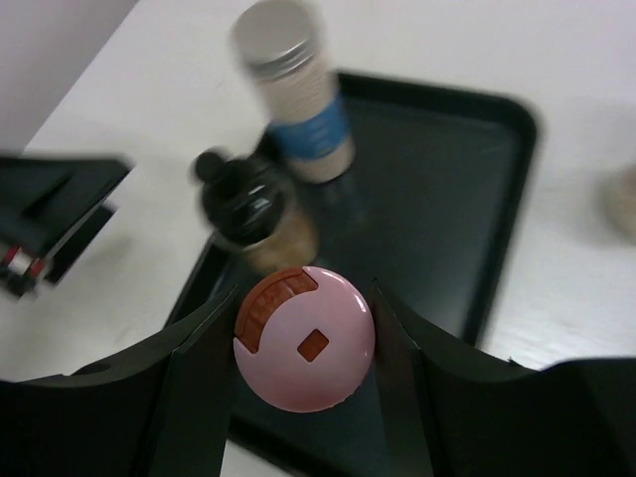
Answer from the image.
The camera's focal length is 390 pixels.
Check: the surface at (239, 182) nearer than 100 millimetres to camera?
no
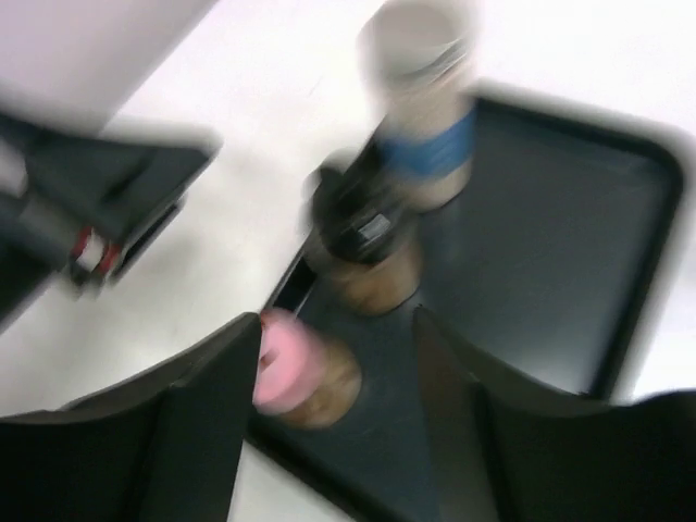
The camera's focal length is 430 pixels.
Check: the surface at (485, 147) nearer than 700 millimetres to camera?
yes
